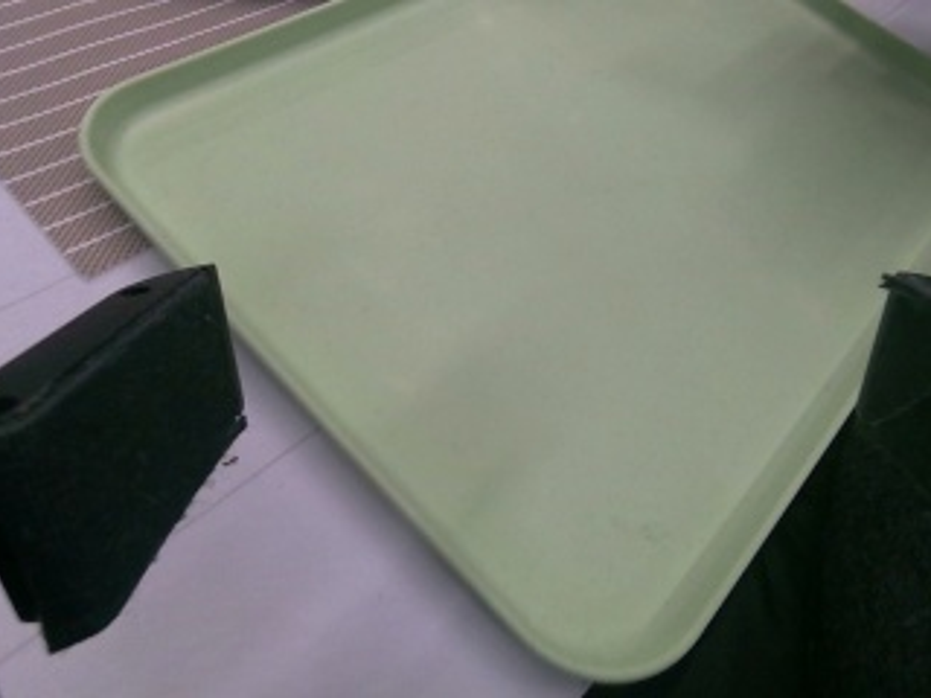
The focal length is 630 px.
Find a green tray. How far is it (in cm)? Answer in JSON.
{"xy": [551, 210], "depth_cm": 25.0}
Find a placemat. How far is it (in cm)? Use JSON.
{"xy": [10, 62], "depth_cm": 23.7}
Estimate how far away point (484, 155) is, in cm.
25.8
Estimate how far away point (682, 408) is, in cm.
21.5
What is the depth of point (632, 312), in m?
0.232
